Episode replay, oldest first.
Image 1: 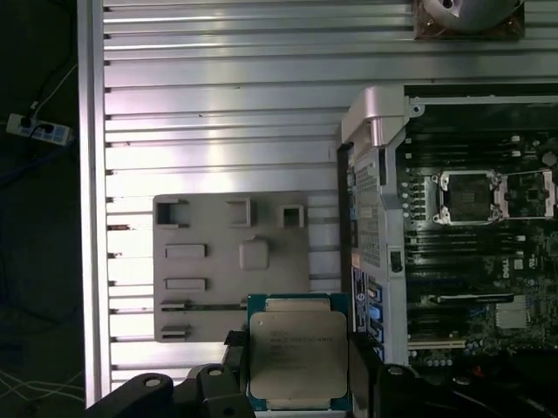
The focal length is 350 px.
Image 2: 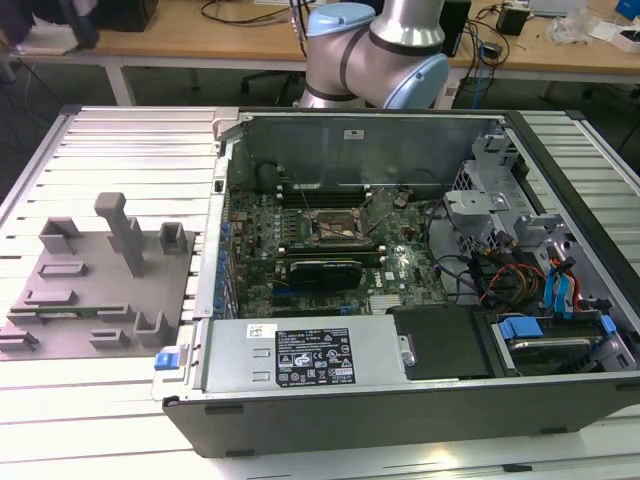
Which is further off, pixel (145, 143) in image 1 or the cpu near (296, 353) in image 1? pixel (145, 143) in image 1
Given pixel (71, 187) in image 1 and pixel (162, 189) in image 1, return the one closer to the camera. pixel (162, 189) in image 1
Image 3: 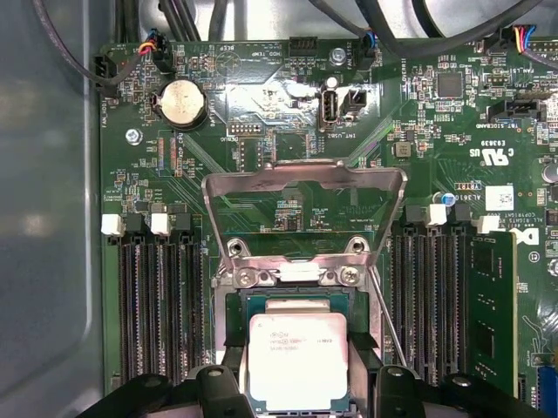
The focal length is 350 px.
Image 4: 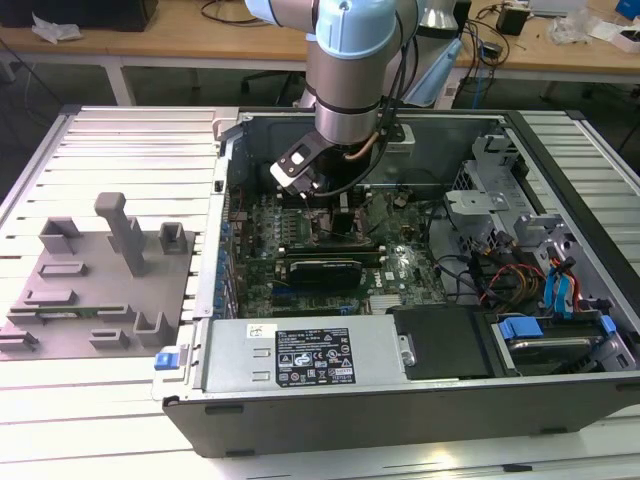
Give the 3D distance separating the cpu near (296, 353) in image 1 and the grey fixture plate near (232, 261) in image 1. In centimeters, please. 34.6
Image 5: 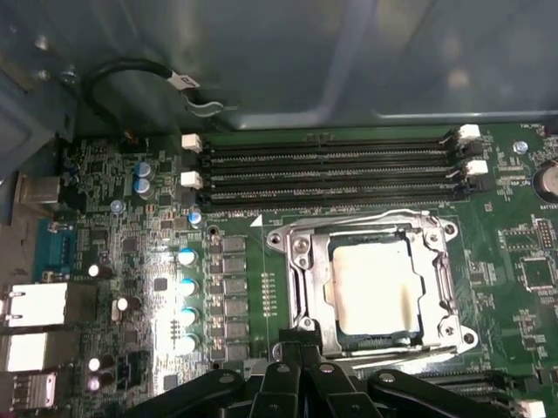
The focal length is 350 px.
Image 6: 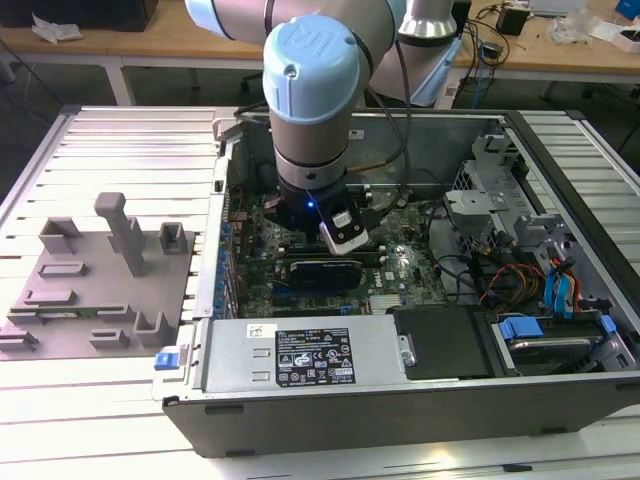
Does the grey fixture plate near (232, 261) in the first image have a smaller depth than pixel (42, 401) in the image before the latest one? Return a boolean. False
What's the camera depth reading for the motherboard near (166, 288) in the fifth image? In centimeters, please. 17.4
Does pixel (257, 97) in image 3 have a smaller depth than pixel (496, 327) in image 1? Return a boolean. True
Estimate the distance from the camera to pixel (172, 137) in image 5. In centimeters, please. 19.6
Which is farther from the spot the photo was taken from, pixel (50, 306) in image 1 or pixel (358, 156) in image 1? pixel (50, 306) in image 1
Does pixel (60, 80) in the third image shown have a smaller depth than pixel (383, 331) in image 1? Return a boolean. True
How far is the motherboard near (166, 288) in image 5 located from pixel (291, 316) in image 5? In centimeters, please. 6.5
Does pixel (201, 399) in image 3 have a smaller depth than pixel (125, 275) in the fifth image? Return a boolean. True
